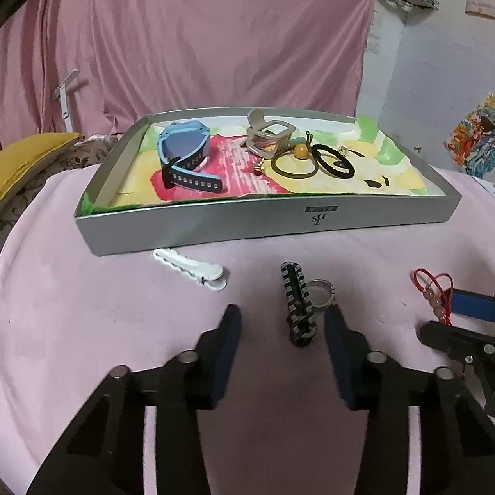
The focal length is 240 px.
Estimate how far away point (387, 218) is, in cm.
18.9
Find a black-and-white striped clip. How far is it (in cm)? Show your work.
Position in the image: (298, 303)
Edges: (287, 305), (311, 301)
Size in the image = sqrt((311 - 287)^2 + (305 - 301)^2) = 24 px
Actual size: about 1.4 cm
Depth = focal length * actual size / size in the image = 240 * 1.4 / 24 = 14.0 cm
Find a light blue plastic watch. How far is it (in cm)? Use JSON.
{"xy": [183, 147], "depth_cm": 21.7}
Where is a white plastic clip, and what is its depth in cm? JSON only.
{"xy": [189, 269], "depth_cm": 13.9}
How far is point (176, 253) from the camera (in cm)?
15.0
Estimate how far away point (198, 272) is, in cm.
13.7
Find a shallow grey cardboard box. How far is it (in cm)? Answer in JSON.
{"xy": [263, 228], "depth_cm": 16.0}
